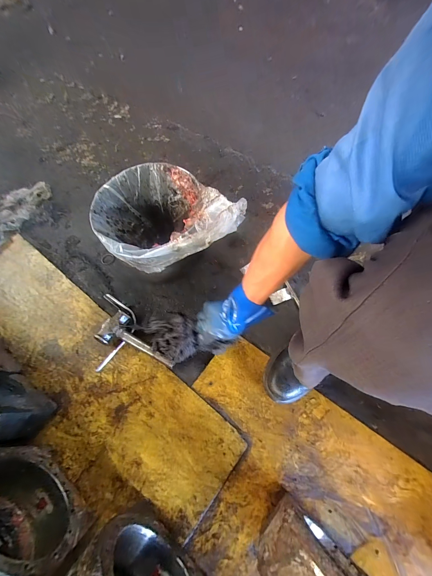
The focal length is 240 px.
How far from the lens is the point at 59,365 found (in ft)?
2.08

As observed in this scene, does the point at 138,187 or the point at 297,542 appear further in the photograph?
the point at 138,187

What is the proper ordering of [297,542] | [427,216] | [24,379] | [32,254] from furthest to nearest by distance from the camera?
[32,254] > [24,379] > [297,542] > [427,216]

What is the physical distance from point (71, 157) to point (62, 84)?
0.56 meters

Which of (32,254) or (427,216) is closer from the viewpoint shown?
(427,216)

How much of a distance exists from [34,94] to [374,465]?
1.95 m

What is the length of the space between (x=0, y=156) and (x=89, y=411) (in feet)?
3.67

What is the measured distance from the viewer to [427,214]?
237 mm

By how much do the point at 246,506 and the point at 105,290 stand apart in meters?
0.63

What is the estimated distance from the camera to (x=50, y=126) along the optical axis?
3.631 feet

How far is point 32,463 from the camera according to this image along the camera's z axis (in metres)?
0.49

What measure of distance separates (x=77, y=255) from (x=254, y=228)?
57.9 centimetres

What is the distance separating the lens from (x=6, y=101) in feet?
3.98

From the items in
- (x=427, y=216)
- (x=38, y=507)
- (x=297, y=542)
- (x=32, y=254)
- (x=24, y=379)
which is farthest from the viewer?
(x=32, y=254)

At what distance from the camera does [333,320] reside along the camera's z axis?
20.0cm

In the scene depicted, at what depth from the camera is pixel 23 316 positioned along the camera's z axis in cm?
69.7

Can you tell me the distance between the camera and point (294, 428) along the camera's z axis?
0.55m

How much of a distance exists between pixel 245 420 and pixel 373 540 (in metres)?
0.30

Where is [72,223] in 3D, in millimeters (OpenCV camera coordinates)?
(-507, -227, 860)

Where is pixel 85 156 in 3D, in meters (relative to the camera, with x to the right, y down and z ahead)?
(-0.538, -0.543, 1.009)

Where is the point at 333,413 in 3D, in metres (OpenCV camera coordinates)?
(0.268, 0.285, 0.554)

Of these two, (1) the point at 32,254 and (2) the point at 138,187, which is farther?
(1) the point at 32,254

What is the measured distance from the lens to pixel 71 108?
3.808 feet
